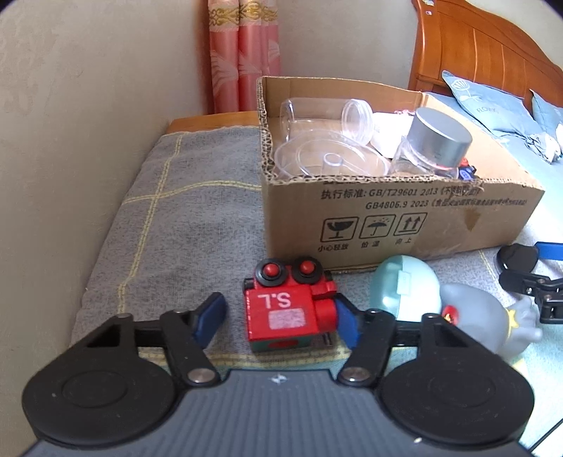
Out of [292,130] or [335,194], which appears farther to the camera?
[292,130]

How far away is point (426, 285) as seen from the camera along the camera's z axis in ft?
0.471

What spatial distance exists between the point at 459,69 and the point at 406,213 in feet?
4.573

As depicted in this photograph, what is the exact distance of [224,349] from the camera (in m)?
0.139

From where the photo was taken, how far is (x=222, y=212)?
8.21 inches

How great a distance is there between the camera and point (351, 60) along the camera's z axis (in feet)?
3.493

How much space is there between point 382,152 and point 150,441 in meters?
0.284

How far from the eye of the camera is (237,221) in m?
0.202

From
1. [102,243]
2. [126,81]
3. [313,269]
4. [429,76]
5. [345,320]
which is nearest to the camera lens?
[345,320]

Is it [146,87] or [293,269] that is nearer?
[293,269]

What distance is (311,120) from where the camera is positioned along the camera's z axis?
24.9 cm

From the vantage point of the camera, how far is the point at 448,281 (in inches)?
6.64

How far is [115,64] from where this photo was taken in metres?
0.187

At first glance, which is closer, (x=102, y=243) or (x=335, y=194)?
(x=335, y=194)

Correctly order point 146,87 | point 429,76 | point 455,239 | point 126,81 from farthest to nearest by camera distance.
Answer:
point 429,76 → point 146,87 → point 126,81 → point 455,239

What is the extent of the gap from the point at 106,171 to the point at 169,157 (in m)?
0.085

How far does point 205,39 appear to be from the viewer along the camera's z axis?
525mm

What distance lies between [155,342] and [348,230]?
112 mm

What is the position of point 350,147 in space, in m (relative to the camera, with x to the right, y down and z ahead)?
(0.055, -0.067, 0.185)

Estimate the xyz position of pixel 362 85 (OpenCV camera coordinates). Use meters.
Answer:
(0.113, -0.203, 0.298)

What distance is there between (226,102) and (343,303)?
62.8 cm

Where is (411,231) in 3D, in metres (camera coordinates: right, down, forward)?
(0.085, -0.003, 0.151)

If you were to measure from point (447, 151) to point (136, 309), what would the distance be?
0.213 metres
